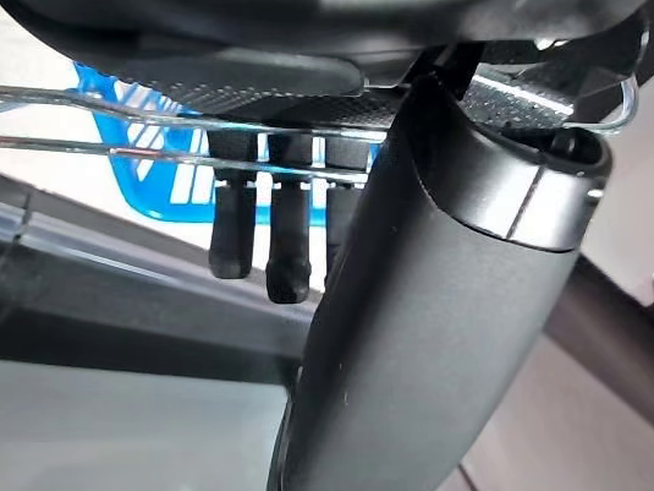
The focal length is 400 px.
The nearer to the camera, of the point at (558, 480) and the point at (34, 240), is the point at (34, 240).
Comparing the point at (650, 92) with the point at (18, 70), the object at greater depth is the point at (650, 92).
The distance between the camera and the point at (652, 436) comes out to 81.5 centimeters.
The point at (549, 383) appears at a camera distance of 94.9 centimeters.
